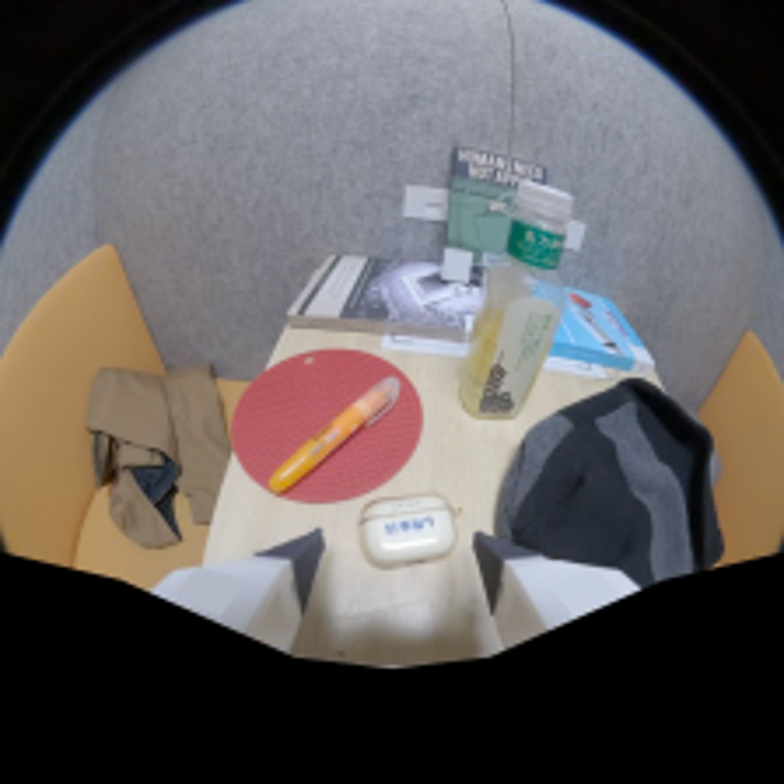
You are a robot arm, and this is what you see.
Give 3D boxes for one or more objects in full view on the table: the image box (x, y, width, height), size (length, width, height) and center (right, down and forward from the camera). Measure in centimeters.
1. white earbud case: [360, 494, 95, 73], [5.8, 4.3, 2.5], [1.1, 9.3, 18.4] cm

